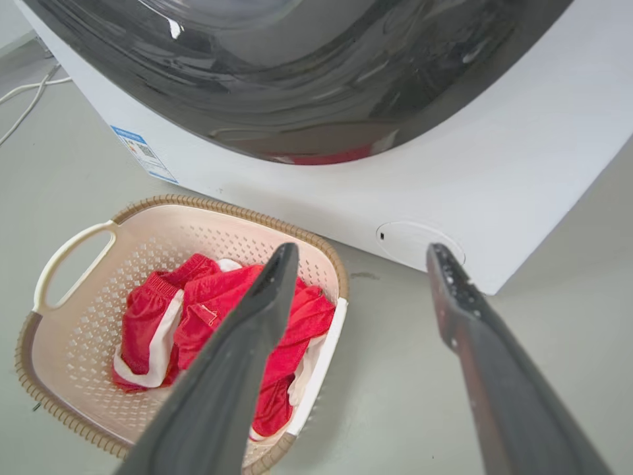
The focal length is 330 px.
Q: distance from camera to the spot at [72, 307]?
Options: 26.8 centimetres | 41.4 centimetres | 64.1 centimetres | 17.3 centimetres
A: 41.4 centimetres
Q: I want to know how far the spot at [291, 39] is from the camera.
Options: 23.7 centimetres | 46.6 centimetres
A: 23.7 centimetres
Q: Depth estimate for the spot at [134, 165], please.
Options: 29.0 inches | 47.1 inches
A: 29.0 inches
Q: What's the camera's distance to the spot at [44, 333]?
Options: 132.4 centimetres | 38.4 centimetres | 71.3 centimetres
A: 38.4 centimetres
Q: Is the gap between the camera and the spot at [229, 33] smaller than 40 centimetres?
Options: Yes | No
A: Yes
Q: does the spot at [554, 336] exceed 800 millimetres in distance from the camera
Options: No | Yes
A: No
